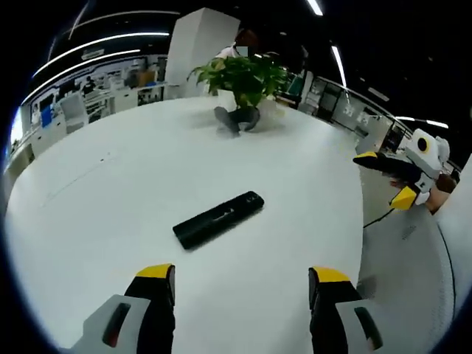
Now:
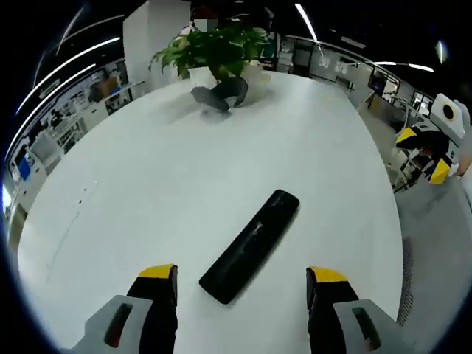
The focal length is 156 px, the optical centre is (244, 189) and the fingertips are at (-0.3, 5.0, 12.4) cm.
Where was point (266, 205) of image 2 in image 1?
[239, 198]
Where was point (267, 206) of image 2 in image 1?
[239, 198]
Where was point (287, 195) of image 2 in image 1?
[257, 196]
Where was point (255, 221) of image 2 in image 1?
[227, 205]
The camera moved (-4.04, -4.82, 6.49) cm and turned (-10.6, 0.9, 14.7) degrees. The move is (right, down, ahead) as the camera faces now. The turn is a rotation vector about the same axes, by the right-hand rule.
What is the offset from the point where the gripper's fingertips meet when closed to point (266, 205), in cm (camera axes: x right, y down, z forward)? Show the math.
Same point in image 1: (239, 198)
Lens distortion: small
With the camera's turn undone = (239, 198) rotated by (10.6, -0.9, -14.7) degrees = (235, 171)
Shift in y = 171 − 205 = -34 px
Pixels from centre = 171 − 189 = -18 px
Depth = (focal length × move down − pixels from centre × move ahead) ÷ shift = (156 × (-4.82) − (-18) × 6.49) ÷ (-34) = (-751.92 − (-116.82)) ÷ (-34) = -635.1 ÷ (-34) = 18.7 cm
Right of the camera = (x − centre x) × depth ÷ focal length = (266 − 244) × 18.7 ÷ 156 = 2.6 cm
Down from the camera = (y − centre y) × depth ÷ focal length = (205 − 189) × 18.7 ÷ 156 = 1.9 cm
Offset = (right, down, depth) − fingertips = (2.6, 1.9, 18.7) − (-0.3, 5.0, 12.4) = (2.9, -3.1, 6.3) cm
Would the fingertips close on that exact spot? no
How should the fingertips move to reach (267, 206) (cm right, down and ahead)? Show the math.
Same point in image 1: (239, 198)
Lens distortion: small
With the camera's turn undone = (239, 198) rotated by (10.6, -0.9, -14.7) degrees = (235, 171)
Shift in y = 171 − 206 = -35 px
Pixels from centre = 171 − 189 = -18 px
Depth = (focal length × move down − pixels from centre × move ahead) ÷ shift = (156 × (-4.82) − (-18) × 6.49) ÷ (-35) = (-751.92 − (-116.82)) ÷ (-35) = -635.1 ÷ (-35) = 18.1 cm
Right of the camera = (x − centre x) × depth ÷ focal length = (267 − 244) × 18.1 ÷ 156 = 2.7 cm
Down from the camera = (y − centre y) × depth ÷ focal length = (206 − 189) × 18.1 ÷ 156 = 2.0 cm
Offset = (right, down, depth) − fingertips = (2.7, 2.0, 18.1) − (-0.3, 5.0, 12.4) = (3.0, -3.0, 5.7) cm
Would the fingertips close on that exact spot? no
